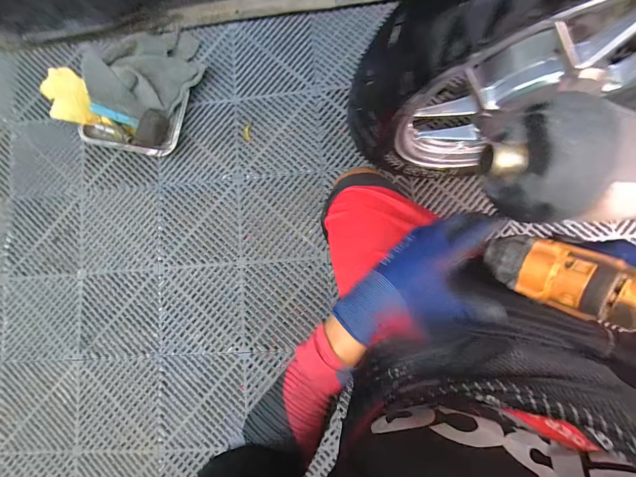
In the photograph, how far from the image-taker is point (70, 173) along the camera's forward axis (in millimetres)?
761

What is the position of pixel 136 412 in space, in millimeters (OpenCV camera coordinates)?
(-406, 387, 675)

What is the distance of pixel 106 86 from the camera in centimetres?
68.7

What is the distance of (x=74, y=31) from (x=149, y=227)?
56.5cm

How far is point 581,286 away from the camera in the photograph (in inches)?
10.83

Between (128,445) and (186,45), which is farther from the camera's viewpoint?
(186,45)

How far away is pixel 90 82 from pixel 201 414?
78.8cm

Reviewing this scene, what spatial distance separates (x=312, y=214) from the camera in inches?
27.30

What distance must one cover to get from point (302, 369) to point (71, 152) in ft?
2.704

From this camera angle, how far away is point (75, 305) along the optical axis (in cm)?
72.1

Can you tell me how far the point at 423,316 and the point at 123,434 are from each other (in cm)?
73.2

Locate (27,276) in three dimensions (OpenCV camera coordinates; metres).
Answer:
(-0.707, 0.093, 0.737)

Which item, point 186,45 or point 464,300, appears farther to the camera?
point 186,45

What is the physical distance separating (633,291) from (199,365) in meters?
0.716

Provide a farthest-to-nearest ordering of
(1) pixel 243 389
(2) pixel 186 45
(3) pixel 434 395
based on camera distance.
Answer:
(2) pixel 186 45
(1) pixel 243 389
(3) pixel 434 395

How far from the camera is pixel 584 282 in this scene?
0.897 feet

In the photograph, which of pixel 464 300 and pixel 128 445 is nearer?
pixel 464 300

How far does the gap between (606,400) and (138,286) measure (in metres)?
0.814

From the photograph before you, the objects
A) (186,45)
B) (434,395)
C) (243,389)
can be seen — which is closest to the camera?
(434,395)

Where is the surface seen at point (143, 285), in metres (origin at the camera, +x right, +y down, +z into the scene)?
(-0.407, 0.110, 0.706)

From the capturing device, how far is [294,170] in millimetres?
703

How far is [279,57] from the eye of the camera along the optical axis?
74.1 centimetres

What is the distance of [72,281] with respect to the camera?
0.721 meters
